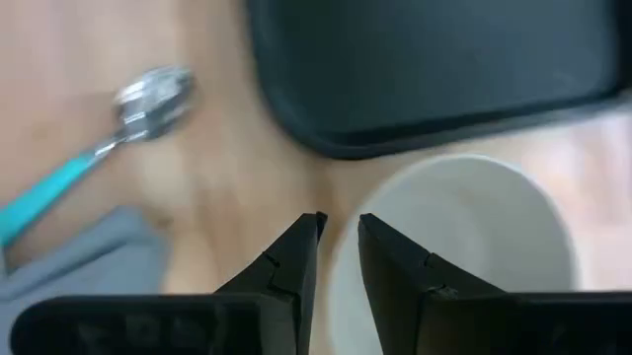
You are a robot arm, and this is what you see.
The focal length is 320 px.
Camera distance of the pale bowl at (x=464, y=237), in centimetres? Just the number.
26.9

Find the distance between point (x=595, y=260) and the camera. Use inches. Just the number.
11.7

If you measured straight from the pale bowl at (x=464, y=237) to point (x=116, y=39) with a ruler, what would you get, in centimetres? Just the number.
30.2

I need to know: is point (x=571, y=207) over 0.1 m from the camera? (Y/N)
Y

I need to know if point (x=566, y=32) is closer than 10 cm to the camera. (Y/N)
N

